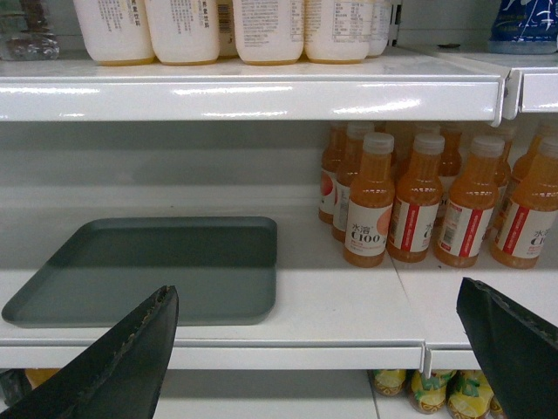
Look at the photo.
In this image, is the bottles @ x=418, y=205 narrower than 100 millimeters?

Yes

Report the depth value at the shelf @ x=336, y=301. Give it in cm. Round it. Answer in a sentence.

The z-distance from the camera to the shelf @ x=336, y=301 is 47 centimeters.

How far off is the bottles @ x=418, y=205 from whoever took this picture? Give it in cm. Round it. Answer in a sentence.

The camera is separated from the bottles @ x=418, y=205 by 49 centimeters.

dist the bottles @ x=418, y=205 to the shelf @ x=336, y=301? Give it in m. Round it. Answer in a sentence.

distance from the bottles @ x=418, y=205 to the shelf @ x=336, y=301 is roughly 0.18 meters

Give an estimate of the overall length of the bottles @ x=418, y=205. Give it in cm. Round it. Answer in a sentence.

Physically, the bottles @ x=418, y=205 is about 20 centimeters in length.

